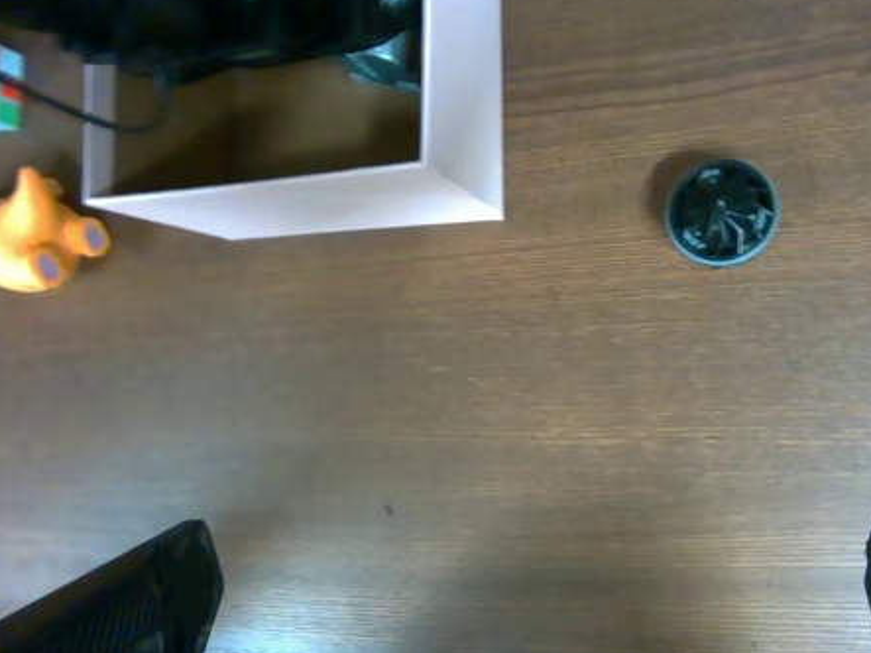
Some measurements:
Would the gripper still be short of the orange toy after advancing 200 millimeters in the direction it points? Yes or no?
yes
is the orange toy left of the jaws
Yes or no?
yes
